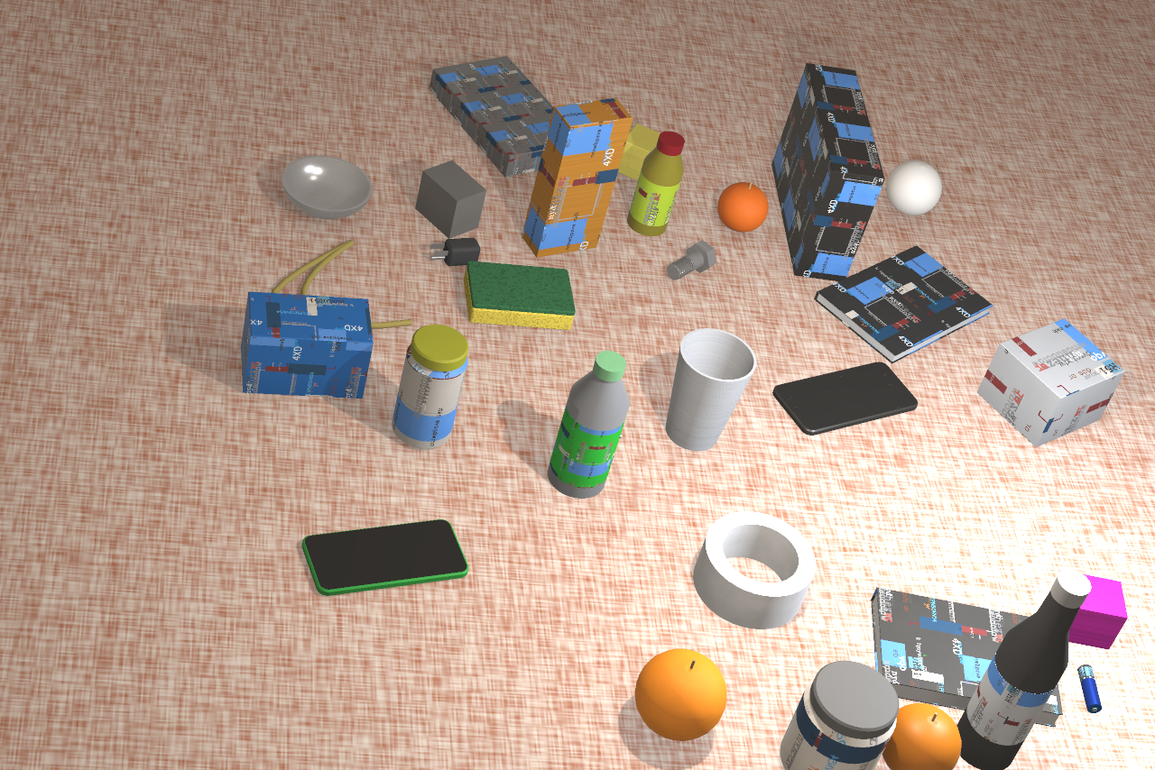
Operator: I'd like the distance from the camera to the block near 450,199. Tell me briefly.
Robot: Estimated at 7.5 feet.
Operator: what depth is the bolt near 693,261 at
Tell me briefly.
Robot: That's 7.6 feet.
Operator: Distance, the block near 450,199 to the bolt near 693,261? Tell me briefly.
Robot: Estimated: 0.9 feet.
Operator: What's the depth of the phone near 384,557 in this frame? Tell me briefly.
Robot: 6.3 feet or so.
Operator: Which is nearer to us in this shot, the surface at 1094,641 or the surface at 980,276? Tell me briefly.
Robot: That's the surface at 1094,641.
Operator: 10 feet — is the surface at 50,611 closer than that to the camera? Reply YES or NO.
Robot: YES
